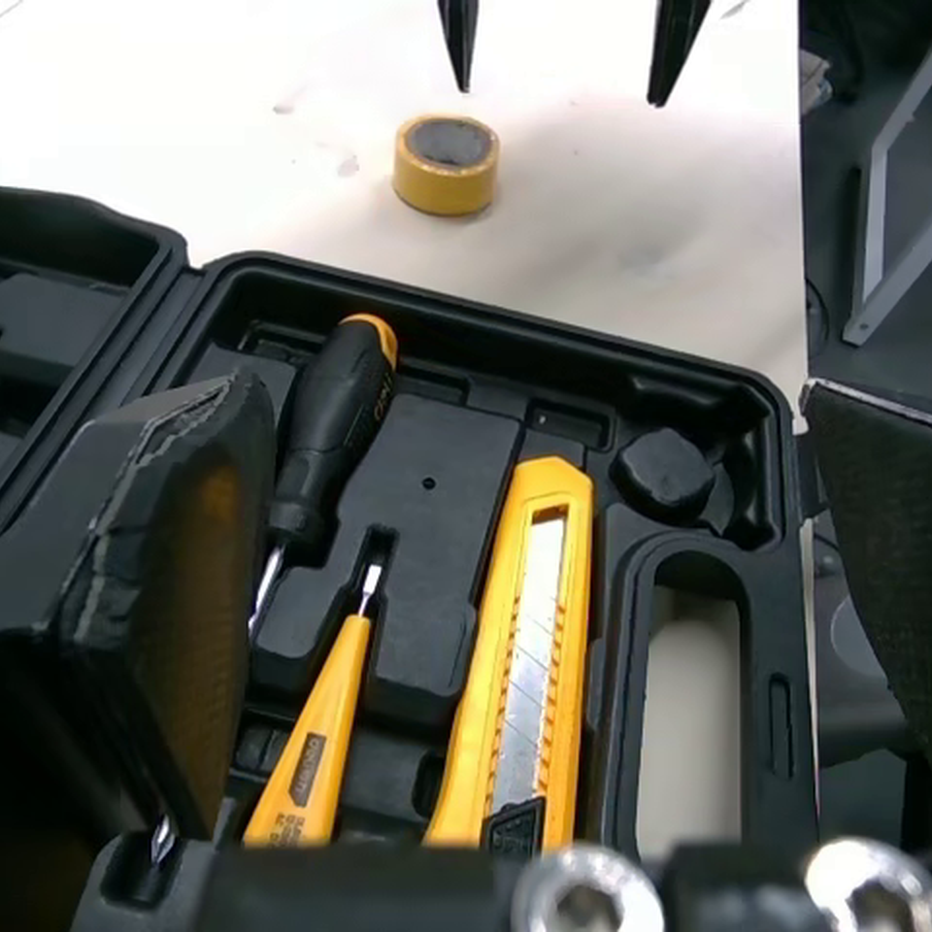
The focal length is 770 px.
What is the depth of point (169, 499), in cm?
6.4
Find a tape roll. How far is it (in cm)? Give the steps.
Position in the image: (443, 154)
Edges: (395, 166), (496, 166)
Size in the image = 496 - 395 = 101 px
Real size: about 4.5 cm
Distance from the camera = focal length * real size / size in the image = 770 * 4.5 / 101 = 34.3 cm
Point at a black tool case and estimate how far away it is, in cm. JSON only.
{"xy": [101, 315], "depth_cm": 22.2}
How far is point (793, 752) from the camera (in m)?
0.175
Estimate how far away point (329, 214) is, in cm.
33.7
